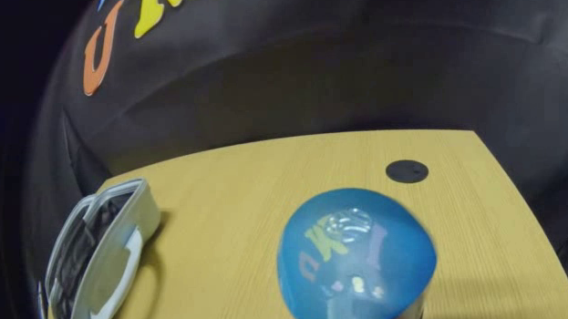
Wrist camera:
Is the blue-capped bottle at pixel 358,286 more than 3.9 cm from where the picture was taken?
yes
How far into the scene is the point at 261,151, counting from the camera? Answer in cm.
56.3 cm
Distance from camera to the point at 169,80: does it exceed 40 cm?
yes
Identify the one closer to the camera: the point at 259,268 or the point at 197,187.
the point at 259,268
